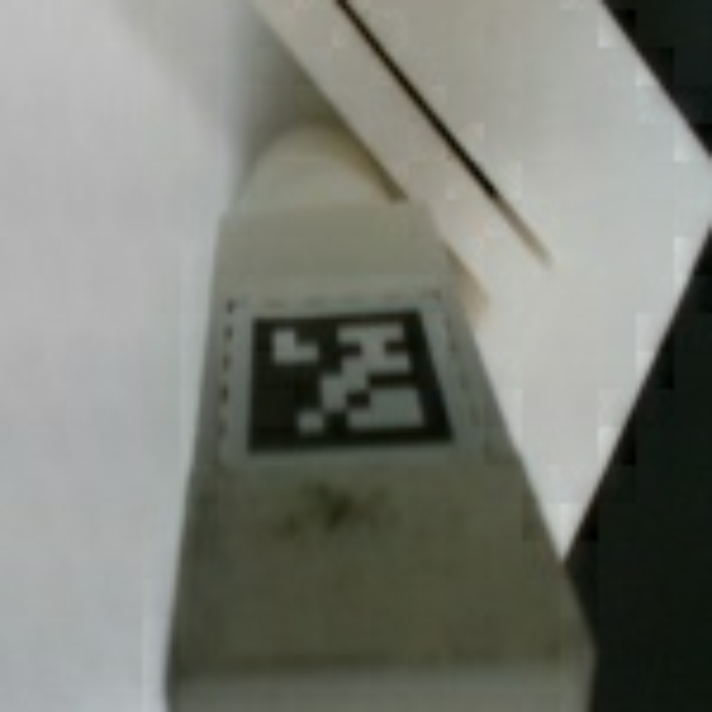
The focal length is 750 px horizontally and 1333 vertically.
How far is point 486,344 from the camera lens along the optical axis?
123mm

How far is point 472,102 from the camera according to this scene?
11.5 cm

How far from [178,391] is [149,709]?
4.0 cm

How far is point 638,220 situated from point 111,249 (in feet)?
0.295

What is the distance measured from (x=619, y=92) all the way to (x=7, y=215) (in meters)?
0.103

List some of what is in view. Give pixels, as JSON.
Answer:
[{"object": "leg", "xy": [358, 562]}]

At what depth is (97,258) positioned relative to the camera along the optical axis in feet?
0.442

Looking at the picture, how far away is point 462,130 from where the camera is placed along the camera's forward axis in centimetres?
11.6

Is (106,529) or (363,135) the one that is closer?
(363,135)

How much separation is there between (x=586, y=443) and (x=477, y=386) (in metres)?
0.056

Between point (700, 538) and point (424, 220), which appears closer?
point (424, 220)

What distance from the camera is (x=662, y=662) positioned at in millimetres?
170

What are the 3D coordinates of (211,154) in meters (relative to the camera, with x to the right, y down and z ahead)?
(-0.026, -0.020, 0.134)

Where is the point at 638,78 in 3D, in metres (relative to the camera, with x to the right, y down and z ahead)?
(0.043, -0.024, 0.119)

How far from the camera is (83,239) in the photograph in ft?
0.439

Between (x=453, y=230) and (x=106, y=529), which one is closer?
(x=453, y=230)

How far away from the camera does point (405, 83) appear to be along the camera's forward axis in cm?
11.4

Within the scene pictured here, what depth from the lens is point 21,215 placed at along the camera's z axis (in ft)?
0.431
